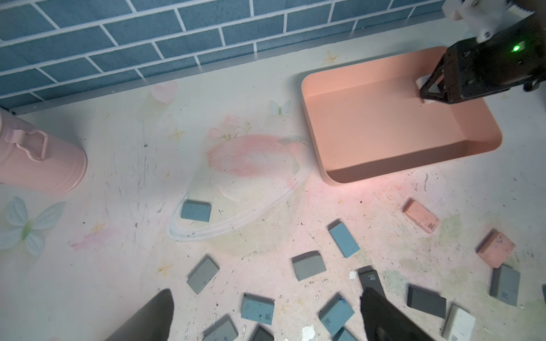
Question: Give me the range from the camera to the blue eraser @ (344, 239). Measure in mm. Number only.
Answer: 288

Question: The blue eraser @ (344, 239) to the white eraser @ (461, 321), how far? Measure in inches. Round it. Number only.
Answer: 7

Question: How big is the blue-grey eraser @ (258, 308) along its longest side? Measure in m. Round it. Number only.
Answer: 0.04

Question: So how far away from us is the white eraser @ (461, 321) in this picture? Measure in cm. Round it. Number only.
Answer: 26

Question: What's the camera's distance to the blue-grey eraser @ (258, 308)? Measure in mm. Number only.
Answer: 271

